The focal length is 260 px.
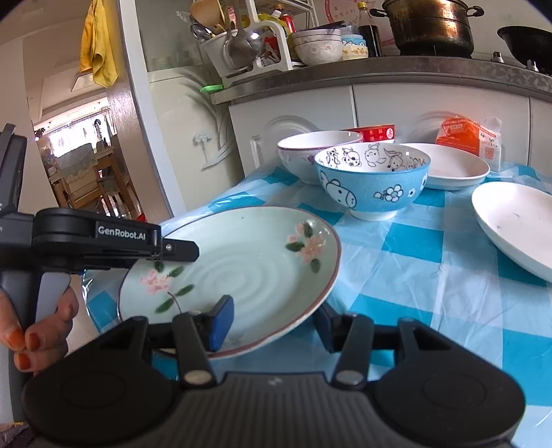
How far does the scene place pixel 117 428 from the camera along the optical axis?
0.035 meters

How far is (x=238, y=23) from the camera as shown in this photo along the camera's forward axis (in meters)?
0.449

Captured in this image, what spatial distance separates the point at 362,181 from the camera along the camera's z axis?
191 millimetres

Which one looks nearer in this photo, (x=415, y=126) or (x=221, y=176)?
(x=415, y=126)

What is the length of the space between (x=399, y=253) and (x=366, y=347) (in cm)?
14.5

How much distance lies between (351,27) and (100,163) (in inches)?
97.23

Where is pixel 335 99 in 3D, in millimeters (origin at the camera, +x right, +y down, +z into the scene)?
(130, -310, 487)

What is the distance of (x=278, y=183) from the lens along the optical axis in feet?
1.166

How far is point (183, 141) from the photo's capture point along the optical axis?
26.64 inches

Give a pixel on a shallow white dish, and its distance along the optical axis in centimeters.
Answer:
(449,165), 31.9 centimeters

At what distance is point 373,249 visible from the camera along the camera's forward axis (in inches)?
8.10

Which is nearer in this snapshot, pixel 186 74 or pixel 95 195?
pixel 186 74

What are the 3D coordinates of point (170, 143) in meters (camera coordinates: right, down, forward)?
(-0.293, -0.275, 0.640)

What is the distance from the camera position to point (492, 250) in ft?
0.545

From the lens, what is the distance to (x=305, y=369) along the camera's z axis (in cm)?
12.2

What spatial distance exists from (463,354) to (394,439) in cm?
3.8

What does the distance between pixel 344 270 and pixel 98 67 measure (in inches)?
30.83

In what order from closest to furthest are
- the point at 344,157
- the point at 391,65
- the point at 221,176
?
the point at 344,157 < the point at 391,65 < the point at 221,176
